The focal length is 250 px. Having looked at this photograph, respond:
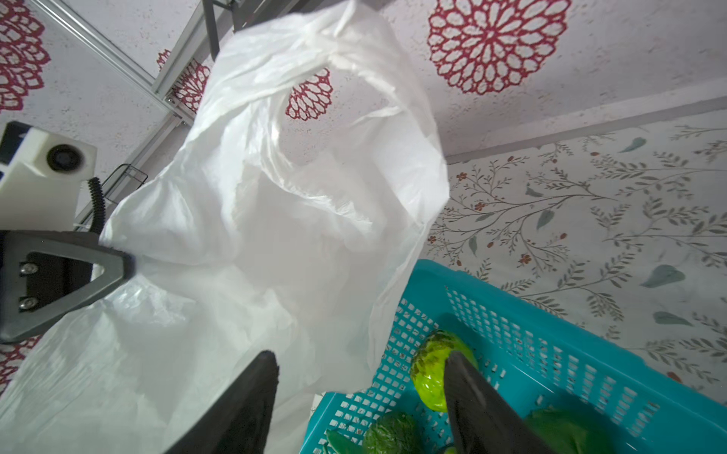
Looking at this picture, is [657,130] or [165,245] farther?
[657,130]

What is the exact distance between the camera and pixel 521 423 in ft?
0.21

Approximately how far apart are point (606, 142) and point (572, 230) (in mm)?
135

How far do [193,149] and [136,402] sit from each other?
0.17m

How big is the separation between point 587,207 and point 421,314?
0.25 meters

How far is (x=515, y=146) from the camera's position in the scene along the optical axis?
444mm

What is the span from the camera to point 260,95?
0.12 meters

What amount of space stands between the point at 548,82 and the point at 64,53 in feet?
3.29

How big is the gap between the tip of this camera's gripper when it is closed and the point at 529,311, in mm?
190

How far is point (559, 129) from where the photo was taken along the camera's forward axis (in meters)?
0.42

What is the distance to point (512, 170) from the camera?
41.6cm

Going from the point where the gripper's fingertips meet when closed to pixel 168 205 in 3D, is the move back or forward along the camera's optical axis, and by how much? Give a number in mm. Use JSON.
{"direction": "forward", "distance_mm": 76}

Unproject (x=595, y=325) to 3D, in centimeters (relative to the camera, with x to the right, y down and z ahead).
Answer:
(24.7, 9.9, 26.6)

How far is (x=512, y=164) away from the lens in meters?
0.42

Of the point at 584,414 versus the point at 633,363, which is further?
the point at 584,414

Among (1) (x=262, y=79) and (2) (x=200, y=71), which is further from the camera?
(2) (x=200, y=71)

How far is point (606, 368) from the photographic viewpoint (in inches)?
6.94

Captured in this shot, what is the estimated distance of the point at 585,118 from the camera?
39.4 cm

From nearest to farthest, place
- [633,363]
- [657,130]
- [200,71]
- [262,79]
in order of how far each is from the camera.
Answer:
[262,79], [633,363], [657,130], [200,71]

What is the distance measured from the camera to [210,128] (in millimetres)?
150

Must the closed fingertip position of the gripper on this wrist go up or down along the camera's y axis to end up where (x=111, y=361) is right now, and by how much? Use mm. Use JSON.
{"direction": "down", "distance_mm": 37}

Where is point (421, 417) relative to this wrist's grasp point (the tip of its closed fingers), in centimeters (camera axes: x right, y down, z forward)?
(7.5, 17.1, 21.8)

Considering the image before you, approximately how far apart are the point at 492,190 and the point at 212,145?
0.41 m

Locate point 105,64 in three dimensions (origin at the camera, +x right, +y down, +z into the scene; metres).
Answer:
(-0.629, -0.369, 0.628)

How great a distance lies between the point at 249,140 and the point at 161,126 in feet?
2.46

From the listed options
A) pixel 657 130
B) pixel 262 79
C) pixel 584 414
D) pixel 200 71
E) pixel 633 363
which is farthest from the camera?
pixel 200 71

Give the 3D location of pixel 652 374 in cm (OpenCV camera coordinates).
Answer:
(18.6, 8.9, 16.1)
